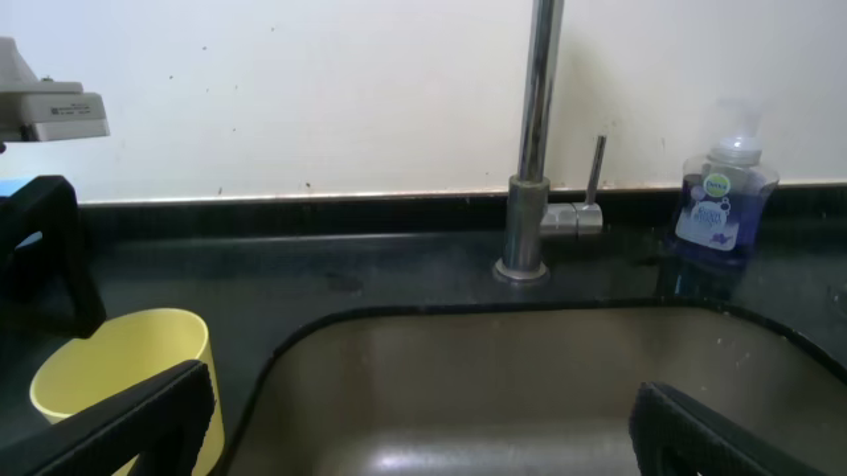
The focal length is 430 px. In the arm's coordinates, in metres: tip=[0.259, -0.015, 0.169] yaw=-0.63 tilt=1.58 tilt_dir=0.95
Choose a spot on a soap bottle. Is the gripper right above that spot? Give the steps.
Soap bottle: pixel (721, 198)
Going straight down, the gripper lands: below the image
Gap right in the image: about 0.271 m
Gap up in the image: about 0.314 m
Image right, in the arm's axes = (cos(yaw), sin(yaw)) = (cos(-0.63), sin(-0.63)) = (0.808, -0.589)
Image up, in the arm's axes = (-sin(yaw), cos(yaw)) = (0.589, 0.808)
Move = gap right * image right + gap up * image up = 0.271 * (0.808, -0.589) + 0.314 * (0.589, 0.808) = (0.404, 0.094) m
Target = tip + move = (0.259, -0.015) + (0.404, 0.094) = (0.663, 0.079) m
Distance to move = sqrt(0.404^2 + 0.094^2) = 0.415 m
Lined up (within 0.02 m)? 0.415 >= 0.02, so no
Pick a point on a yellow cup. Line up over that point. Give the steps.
Yellow cup: pixel (126, 370)
Going straight down, the gripper lands: below the image
Gap right in the image: about -0.178 m
Gap up in the image: about 0.109 m
Image right, in the arm's axes = (cos(yaw), sin(yaw)) = (cos(-0.63), sin(-0.63)) = (0.808, -0.589)
Image up, in the arm's axes = (-sin(yaw), cos(yaw)) = (0.589, 0.808)
Move = gap right * image right + gap up * image up = -0.178 * (0.808, -0.589) + 0.109 * (0.589, 0.808) = (-0.080, 0.193) m
Target = tip + move = (0.259, -0.015) + (-0.080, 0.193) = (0.179, 0.178) m
Distance to move = sqrt((-0.080)^2 + 0.193^2) = 0.209 m
Lined up before the move (within 0.02 m)? 0.209 >= 0.02, so no
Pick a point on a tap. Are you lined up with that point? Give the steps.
Tap: pixel (531, 158)
Going straight down, the gripper lands: below the image
Gap right in the image: about 0.084 m
Gap up in the image: about 0.290 m
Image right, in the arm's axes = (cos(yaw), sin(yaw)) = (cos(-0.63), sin(-0.63)) = (0.808, -0.589)
Image up, in the arm's axes = (-sin(yaw), cos(yaw)) = (0.589, 0.808)
Move = gap right * image right + gap up * image up = 0.084 * (0.808, -0.589) + 0.290 * (0.589, 0.808) = (0.239, 0.185) m
Target = tip + move = (0.259, -0.015) + (0.239, 0.185) = (0.498, 0.170) m
Distance to move = sqrt(0.239^2 + 0.185^2) = 0.302 m
Lined up (within 0.02 m)? 0.302 >= 0.02, so no
